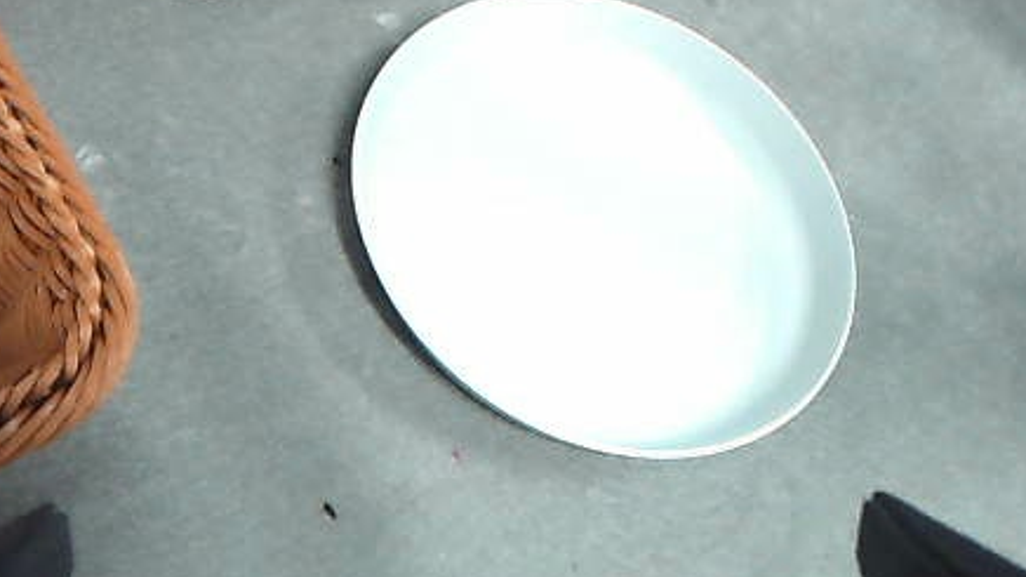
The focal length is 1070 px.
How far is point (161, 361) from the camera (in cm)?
32.1
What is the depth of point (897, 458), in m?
0.379
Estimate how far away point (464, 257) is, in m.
0.362
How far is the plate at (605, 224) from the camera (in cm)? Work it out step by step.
Physical span ≈ 18.6 cm
Opposite edges: (362, 104), (844, 345)
Span in the image = √((844 - 362)² + (345 - 104)²) = 539 px
Depth = focal length × physical span / span in the image = 1070 × 18.6 / 539 = 36.9 cm
